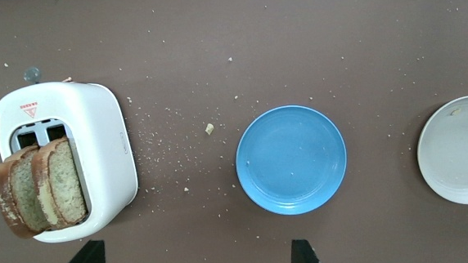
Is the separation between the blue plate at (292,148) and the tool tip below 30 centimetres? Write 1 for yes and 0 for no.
0

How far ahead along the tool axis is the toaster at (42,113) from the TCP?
Estimated 262 millimetres.

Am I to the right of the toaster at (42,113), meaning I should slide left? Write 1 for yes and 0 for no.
1

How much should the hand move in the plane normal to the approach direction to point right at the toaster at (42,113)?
Go 226 millimetres to the left and 58 millimetres up.

